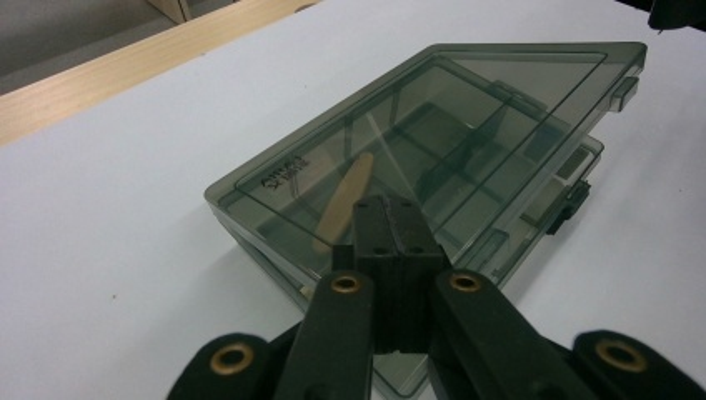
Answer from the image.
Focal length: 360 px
> If I drew a straight line from the point at (686, 302) to the point at (87, 305), how long would it be? Use cm.
33.8 cm
> is the wooden stick seen at (343, 204) closer than 9.9 cm to the camera
Answer yes or no.
no
> At what distance from the camera does the point at (87, 305) appear? Use cm.
19.3 cm
